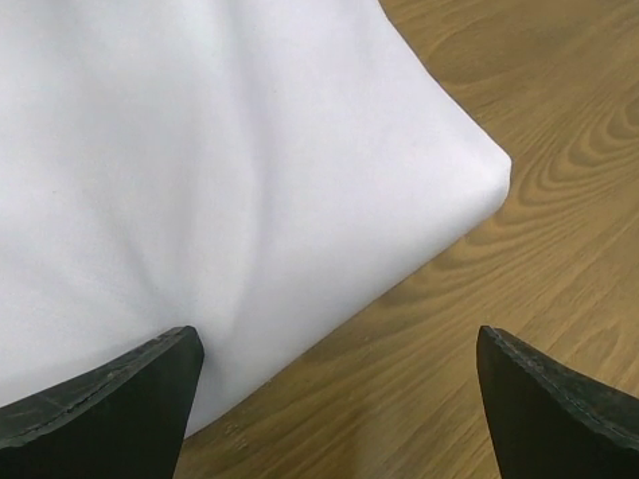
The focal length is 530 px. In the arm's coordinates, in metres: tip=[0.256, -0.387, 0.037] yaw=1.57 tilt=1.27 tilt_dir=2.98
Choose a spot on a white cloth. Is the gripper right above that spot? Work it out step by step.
White cloth: pixel (206, 140)
Spot straight below the gripper: (309, 352)
Gap right in the image ~ -0.039 m
Gap up in the image ~ 0.063 m
Image right, in the arm's axes = (cos(yaw), sin(yaw)) = (cos(1.57), sin(1.57)) = (0.001, 1.000)
Image up, in the arm's axes = (-sin(yaw), cos(yaw)) = (-1.000, 0.001)
Move = gap right * image right + gap up * image up = -0.039 * (0.001, 1.000) + 0.063 * (-1.000, 0.001) = (-0.063, -0.039) m
New position = tip + move = (0.256, -0.387) + (-0.063, -0.039) = (0.193, -0.426) m
Length of the move = sqrt((-0.063)**2 + (-0.039)**2) = 0.074 m
Lined up (within 0.02 m)? 0.074 >= 0.02, so no
